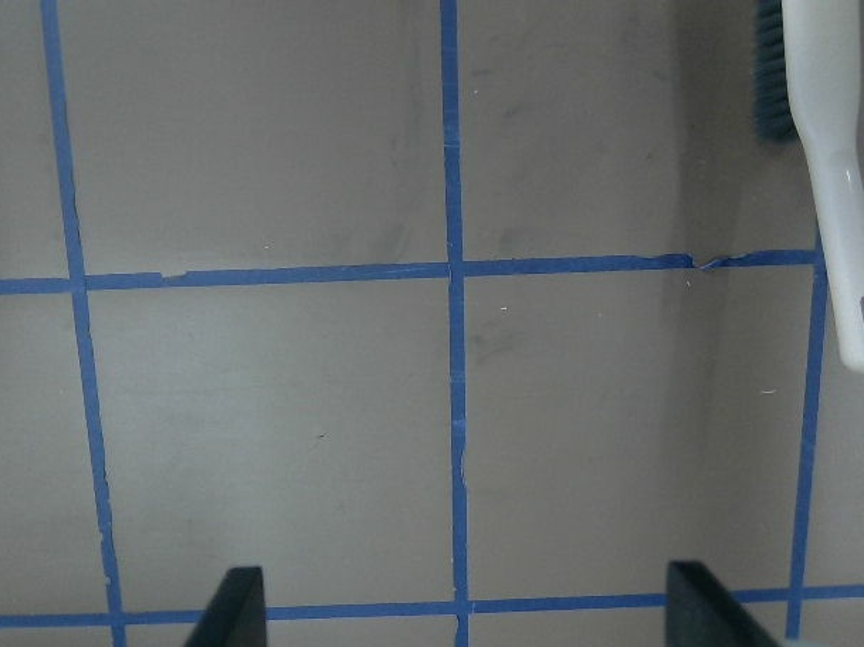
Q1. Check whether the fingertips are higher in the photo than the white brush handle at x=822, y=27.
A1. No.

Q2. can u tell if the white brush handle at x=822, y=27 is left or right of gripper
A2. Going by the photo, right.

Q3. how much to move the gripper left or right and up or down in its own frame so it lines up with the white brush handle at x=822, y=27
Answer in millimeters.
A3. You'd move 207 millimeters right and 208 millimeters up.

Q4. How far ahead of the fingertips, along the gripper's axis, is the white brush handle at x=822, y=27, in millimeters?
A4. Still 208 millimeters.

